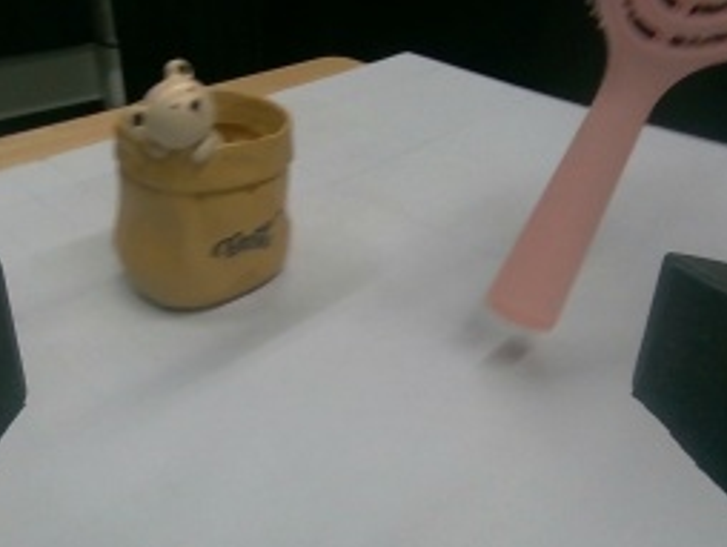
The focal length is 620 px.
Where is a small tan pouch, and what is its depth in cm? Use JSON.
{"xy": [204, 221], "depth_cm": 26.0}
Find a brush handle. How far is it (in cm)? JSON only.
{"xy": [571, 187], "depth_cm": 22.9}
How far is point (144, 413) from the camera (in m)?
0.24
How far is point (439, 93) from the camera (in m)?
0.56
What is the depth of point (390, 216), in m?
0.37
